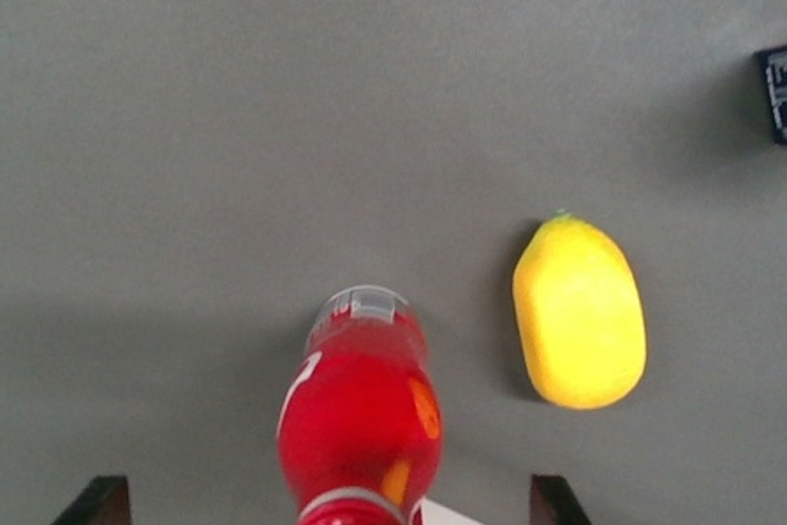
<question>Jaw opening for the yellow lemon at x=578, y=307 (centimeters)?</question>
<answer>4.9 centimeters</answer>
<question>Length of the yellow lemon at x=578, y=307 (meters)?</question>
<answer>About 0.081 meters.</answer>
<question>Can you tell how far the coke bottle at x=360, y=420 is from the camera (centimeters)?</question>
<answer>18.6 centimeters or so.</answer>
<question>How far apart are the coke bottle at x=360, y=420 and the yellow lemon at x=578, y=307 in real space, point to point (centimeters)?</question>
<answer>approx 12.1 centimeters</answer>
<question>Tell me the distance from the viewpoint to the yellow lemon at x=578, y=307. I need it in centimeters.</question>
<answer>It's about 26.8 centimeters away.</answer>
